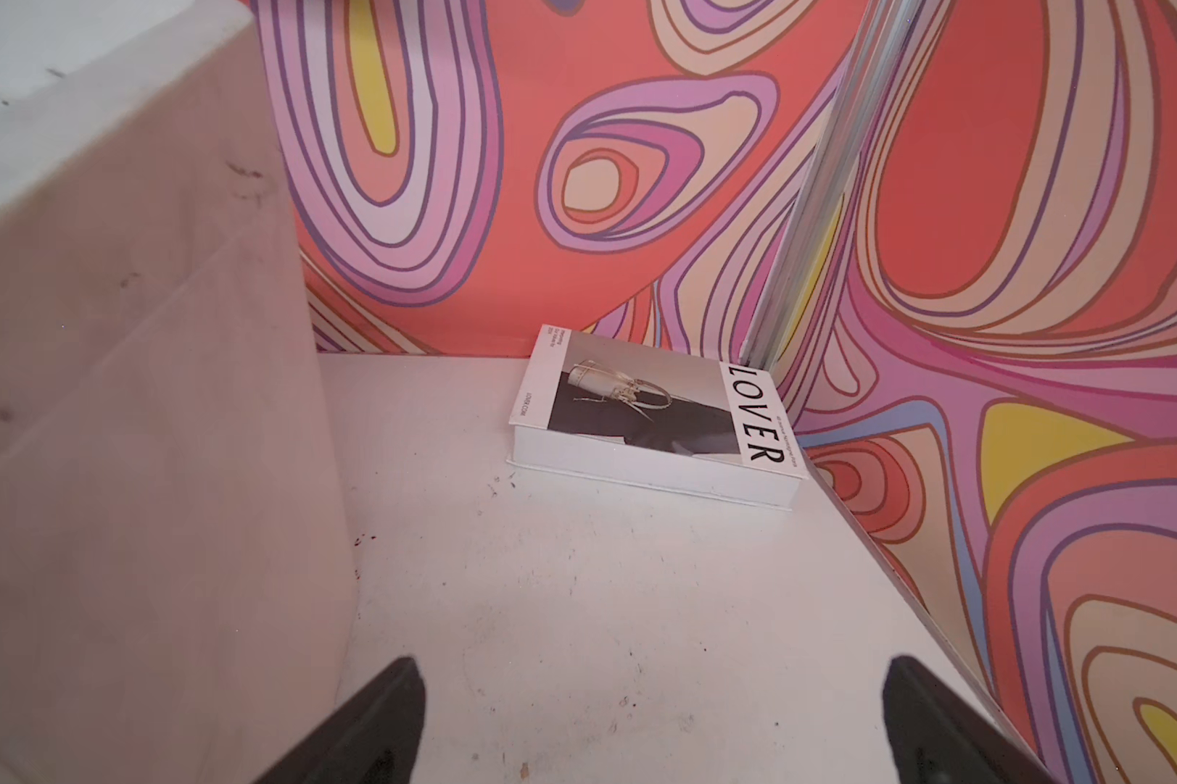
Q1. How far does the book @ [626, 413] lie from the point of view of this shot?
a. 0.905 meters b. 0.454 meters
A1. b

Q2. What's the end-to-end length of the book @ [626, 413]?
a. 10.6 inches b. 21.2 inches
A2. a

